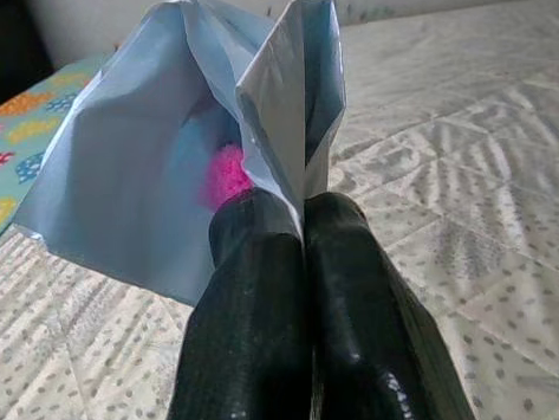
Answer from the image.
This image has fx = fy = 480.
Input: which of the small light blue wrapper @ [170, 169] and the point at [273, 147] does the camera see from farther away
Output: small light blue wrapper @ [170, 169]
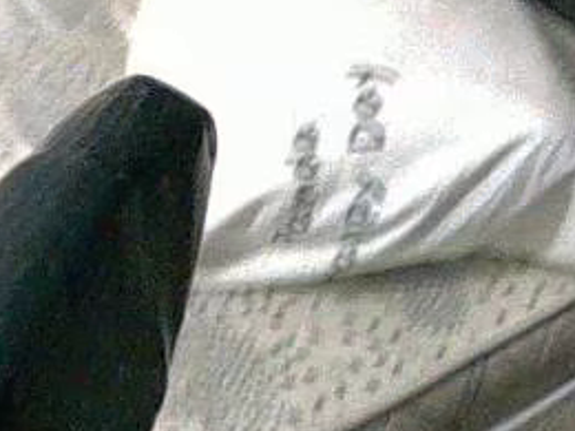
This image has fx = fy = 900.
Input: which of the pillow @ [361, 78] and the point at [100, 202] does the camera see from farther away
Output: pillow @ [361, 78]
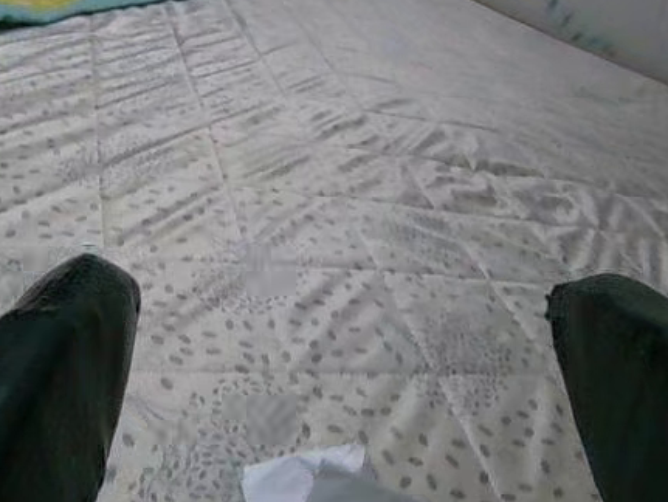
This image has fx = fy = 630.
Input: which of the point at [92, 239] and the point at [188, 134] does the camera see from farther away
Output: point at [188, 134]
